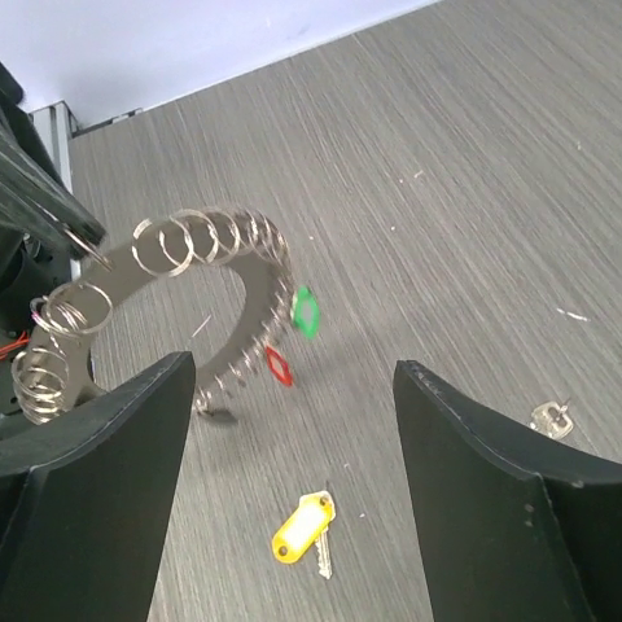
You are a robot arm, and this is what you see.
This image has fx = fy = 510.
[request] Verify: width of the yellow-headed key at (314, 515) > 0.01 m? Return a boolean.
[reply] true
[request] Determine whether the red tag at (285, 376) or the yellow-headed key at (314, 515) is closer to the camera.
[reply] the yellow-headed key
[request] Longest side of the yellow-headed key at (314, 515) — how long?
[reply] 0.053 m
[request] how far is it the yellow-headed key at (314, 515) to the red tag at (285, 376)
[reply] 0.103 m
